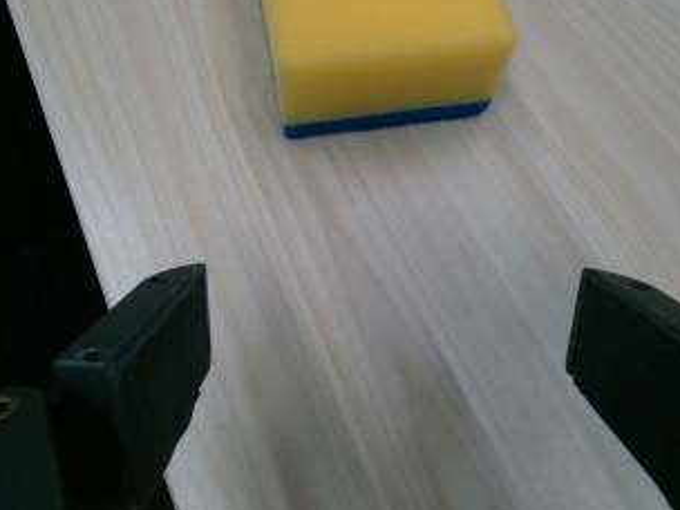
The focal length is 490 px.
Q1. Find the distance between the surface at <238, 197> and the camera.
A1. about 6.0 in

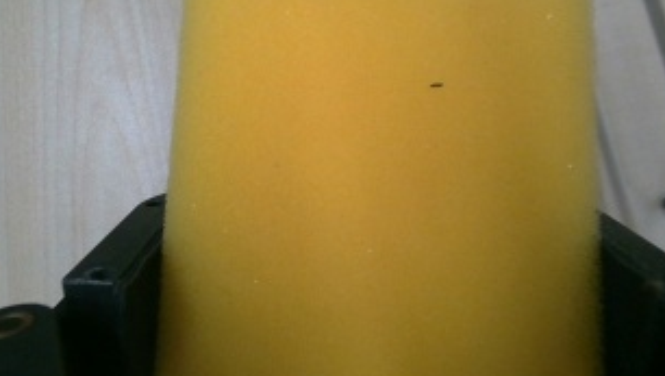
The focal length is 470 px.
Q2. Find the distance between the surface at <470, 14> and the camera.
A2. about 2.8 in

